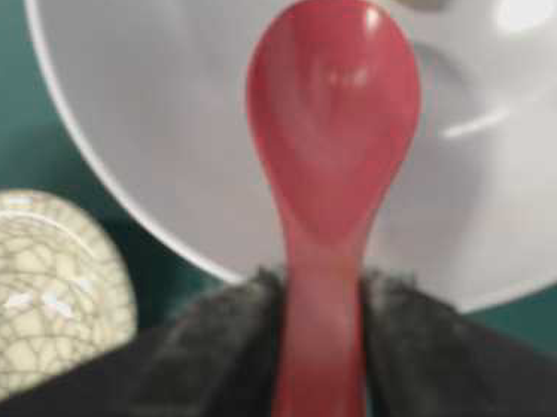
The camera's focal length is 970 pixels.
Determine the distance from pixel <84, 14> to pixel <434, 27>. (in cm) Leave out the unit.
8.6

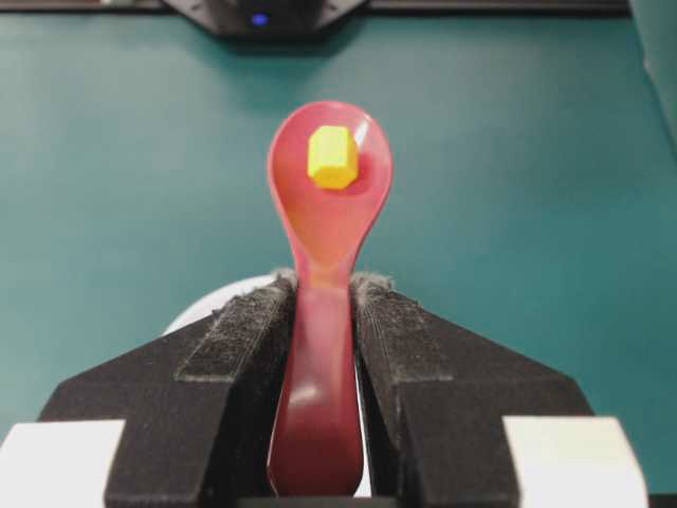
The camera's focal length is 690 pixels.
Determine the distance from pixel <255, 43> to pixel <610, 55>. (in cm) Leave out the unit.
32.9

